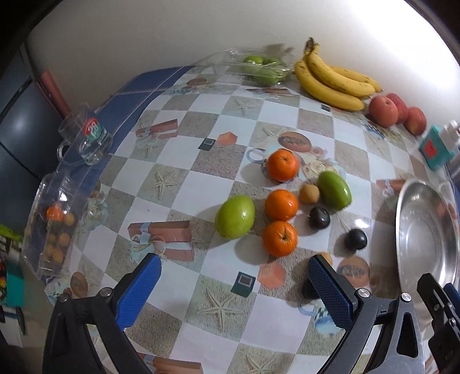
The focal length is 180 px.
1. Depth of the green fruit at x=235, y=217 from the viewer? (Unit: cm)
17 cm.
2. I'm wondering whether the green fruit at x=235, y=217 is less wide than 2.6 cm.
Nope.
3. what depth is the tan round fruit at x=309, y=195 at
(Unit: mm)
187 mm.
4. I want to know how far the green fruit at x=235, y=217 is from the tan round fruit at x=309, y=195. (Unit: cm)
9 cm.
